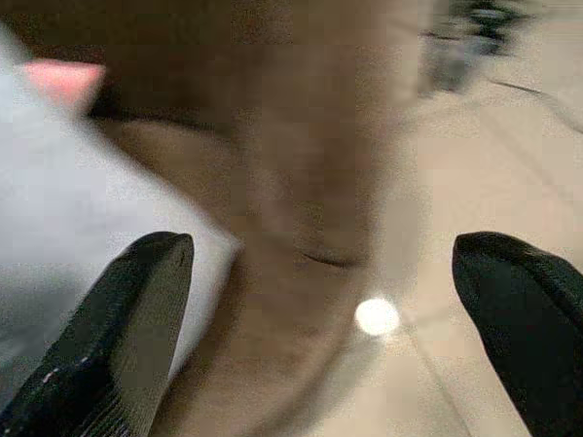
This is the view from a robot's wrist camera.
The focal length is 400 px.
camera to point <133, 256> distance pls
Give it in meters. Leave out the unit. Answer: 0.084
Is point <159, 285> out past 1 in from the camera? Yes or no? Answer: Yes.
